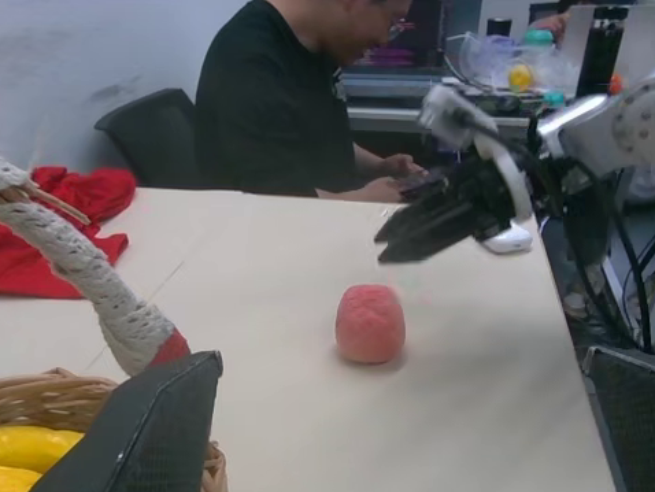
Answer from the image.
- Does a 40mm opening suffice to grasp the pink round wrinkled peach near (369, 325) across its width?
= No
